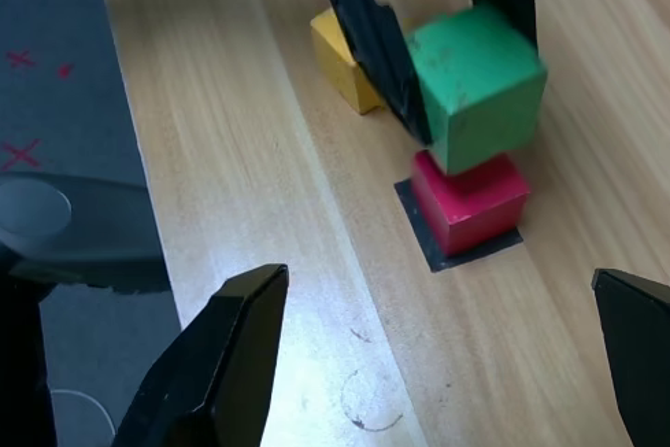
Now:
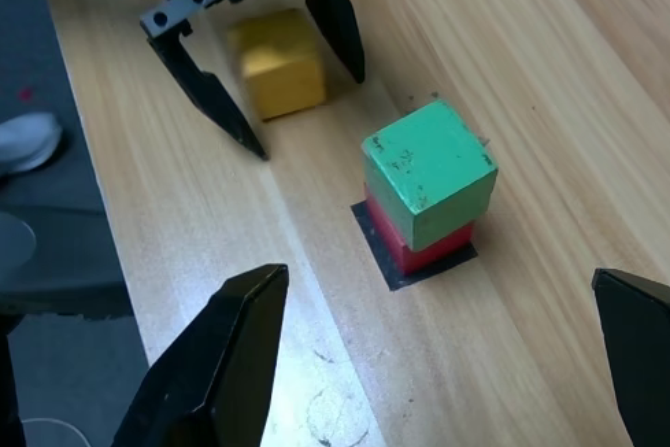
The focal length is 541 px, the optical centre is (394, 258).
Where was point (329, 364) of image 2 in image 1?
[366, 343]
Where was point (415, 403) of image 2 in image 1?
[453, 388]
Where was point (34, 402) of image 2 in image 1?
[61, 373]
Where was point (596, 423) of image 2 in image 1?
hidden
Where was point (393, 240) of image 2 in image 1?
[437, 221]
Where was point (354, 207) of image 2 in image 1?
[397, 185]
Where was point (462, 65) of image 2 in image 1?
hidden
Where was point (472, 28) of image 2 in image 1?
hidden
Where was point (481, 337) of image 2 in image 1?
[524, 325]
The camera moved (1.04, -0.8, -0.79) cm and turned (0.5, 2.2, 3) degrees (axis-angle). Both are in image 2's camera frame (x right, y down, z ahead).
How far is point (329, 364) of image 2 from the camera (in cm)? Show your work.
In image 1: (366, 343)
Lens distortion: small
With the camera's turn undone = (366, 343) rotated by (-0.5, -2.2, -3) degrees = (350, 350)
Shift in x = 350 - 329 = 21 px
Pixels from centre = 350 - 394 = -44 px
Depth = (focal length · move right - pixels from centre · move ahead) / shift = (541 · 1.04 - (-44) · (-0.79)) / 21 = (562.64 - 34.76) / 21 = 527.88 / 21 = 25.1 cm
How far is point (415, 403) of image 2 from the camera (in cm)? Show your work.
In image 1: (453, 388)
Lens distortion: small
With the camera's turn undone = (453, 388) rotated by (-0.5, -2.2, -3) degrees = (439, 390)
Shift in x = 439 - 415 = 24 px
Pixels from centre = 439 - 394 = 45 px
Depth = (focal length · move right - pixels from centre · move ahead) / shift = (541 · 1.04 - 45 · (-0.79)) / 24 = (562.64 - (-35.55)) / 24 = 598.19 / 24 = 24.9 cm
